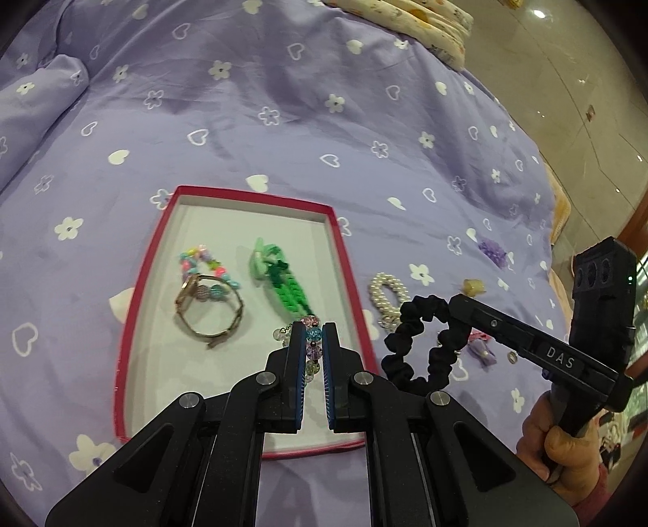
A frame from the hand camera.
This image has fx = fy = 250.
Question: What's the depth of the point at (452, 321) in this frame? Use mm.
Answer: Approx. 162 mm.

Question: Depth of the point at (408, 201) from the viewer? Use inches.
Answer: Approx. 17.7 in.

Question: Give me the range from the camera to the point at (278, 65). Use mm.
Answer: Approx. 354 mm.

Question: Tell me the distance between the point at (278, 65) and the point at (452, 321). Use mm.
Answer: Approx. 490 mm.

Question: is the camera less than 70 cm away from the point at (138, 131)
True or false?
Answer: True.

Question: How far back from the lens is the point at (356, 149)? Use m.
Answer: Approx. 0.468 m.

